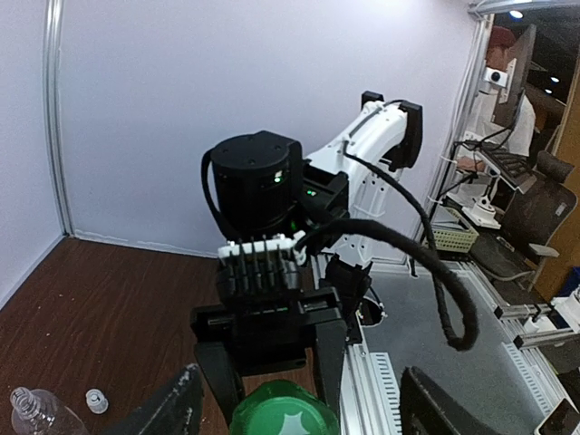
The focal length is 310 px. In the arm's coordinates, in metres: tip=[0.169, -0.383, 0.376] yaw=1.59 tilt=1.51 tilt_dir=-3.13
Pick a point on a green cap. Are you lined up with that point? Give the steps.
Green cap: at (288, 412)
Spot straight below the gripper: (298, 394)
Error right in the picture ≈ -0.003 m
Error up in the picture ≈ -0.007 m
Picture right, in the arm's axes = (cos(yaw), sin(yaw)) = (cos(1.59), sin(1.59)) = (-0.019, 1.000)
Picture up, in the arm's axes = (-sin(yaw), cos(yaw)) = (-1.000, -0.019)
Move = error right · picture right + error up · picture up = -0.003 · (-0.019, 1.000) + (-0.007) · (-1.000, -0.019) = (0.007, -0.003) m
Target = tip + move = (0.169, -0.383) + (0.007, -0.003) = (0.176, -0.386) m
Distance to move = √(0.007² + (-0.003)²) = 0.008 m
Lined up (within 0.02 m)? 0.008 < 0.02, so yes
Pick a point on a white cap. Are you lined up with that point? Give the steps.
White cap: at (96, 399)
Spot straight below the gripper: (298, 394)
Error right in the picture ≈ -0.264 m
Error up in the picture ≈ 0.117 m
Picture right, in the arm's axes = (cos(yaw), sin(yaw)) = (cos(1.59), sin(1.59)) = (-0.019, 1.000)
Picture up, in the arm's axes = (-sin(yaw), cos(yaw)) = (-1.000, -0.019)
Move = error right · picture right + error up · picture up = -0.264 · (-0.019, 1.000) + 0.117 · (-1.000, -0.019) = (-0.112, -0.266) m
Target = tip + move = (0.169, -0.383) + (-0.112, -0.266) = (0.057, -0.649) m
Distance to move = √((-0.112)² + (-0.266)²) = 0.289 m
Lined up (within 0.02 m)? 0.289 ≥ 0.02, so no
